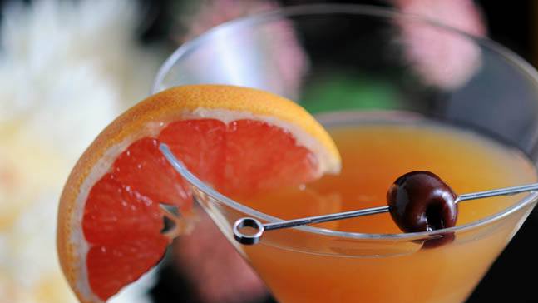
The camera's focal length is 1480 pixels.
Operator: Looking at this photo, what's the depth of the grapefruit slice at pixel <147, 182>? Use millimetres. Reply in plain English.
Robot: The z-distance from the camera to the grapefruit slice at pixel <147, 182> is 440 mm.
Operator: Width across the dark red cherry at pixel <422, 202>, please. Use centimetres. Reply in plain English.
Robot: To grasp the dark red cherry at pixel <422, 202>, the gripper must open about 1.9 cm.
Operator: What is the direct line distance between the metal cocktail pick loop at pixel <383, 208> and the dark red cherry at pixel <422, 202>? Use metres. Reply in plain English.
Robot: In the real scene, the metal cocktail pick loop at pixel <383, 208> and the dark red cherry at pixel <422, 202> are separated by 0.014 m, point to point.
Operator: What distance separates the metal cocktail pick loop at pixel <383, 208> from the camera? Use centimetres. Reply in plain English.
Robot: The metal cocktail pick loop at pixel <383, 208> has a depth from the camera of 40.3 cm.
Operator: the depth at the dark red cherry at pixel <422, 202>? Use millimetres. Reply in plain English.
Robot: The dark red cherry at pixel <422, 202> appears at a camera distance of 394 mm.
